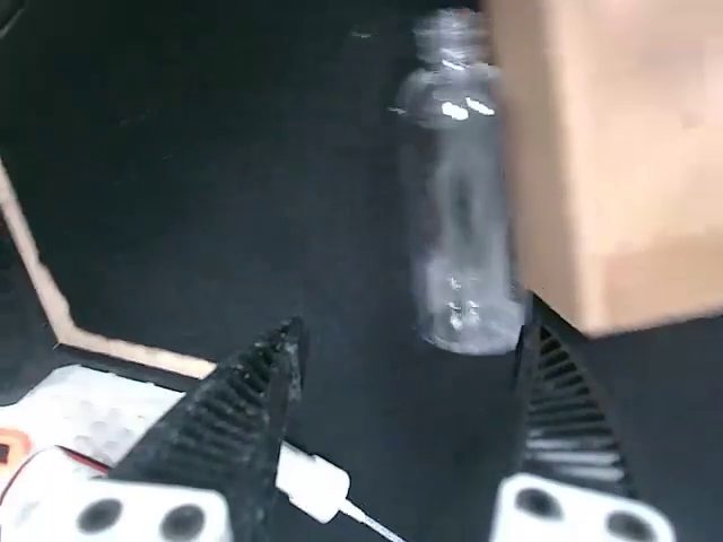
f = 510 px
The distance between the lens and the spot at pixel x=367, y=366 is 22.0 cm.
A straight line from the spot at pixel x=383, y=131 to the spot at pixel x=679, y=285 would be 11.9 cm long.
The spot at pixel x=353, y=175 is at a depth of 19.2 cm.
